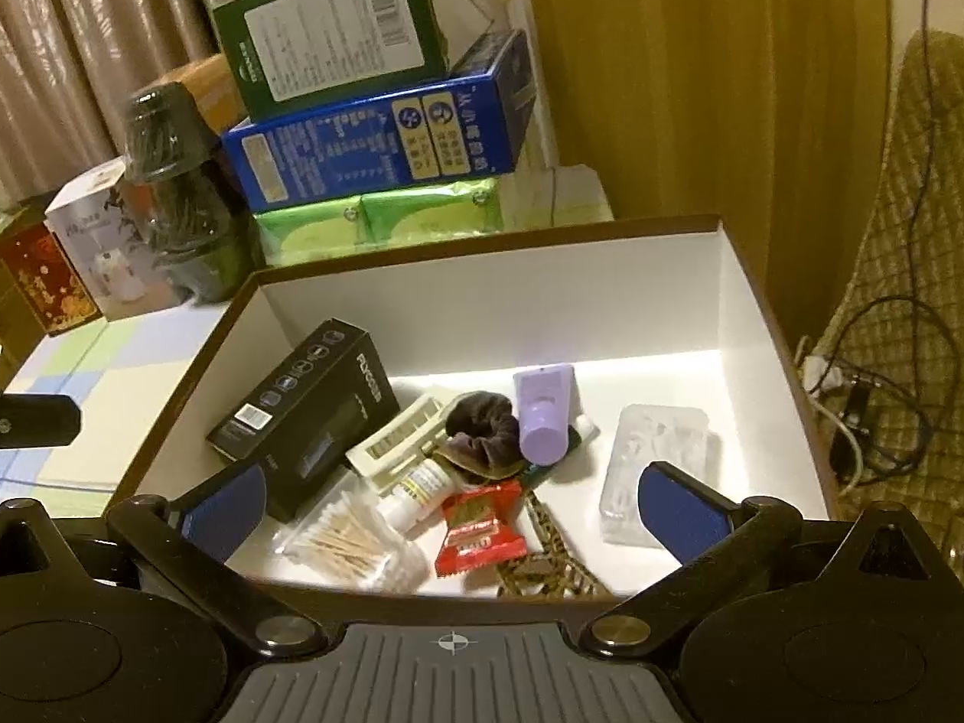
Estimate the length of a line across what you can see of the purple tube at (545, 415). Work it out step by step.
Physical span ≈ 3.2 cm
Opposite edges: (518, 418), (570, 413)
Span in pixels = √((570 − 518)² + (418 − 413)²) = 52 px
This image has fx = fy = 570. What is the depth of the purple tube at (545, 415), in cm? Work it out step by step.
Depth = focal length × physical span ÷ span in pixels = 570 × 3.2 ÷ 52 = 35.1 cm
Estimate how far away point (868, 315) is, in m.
0.62
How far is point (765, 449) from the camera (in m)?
0.27
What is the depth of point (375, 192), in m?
0.52
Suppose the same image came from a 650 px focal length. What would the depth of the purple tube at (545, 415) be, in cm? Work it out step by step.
Depth = focal length × physical span ÷ span in pixels = 650 × 3.2 ÷ 52 = 40.0 cm
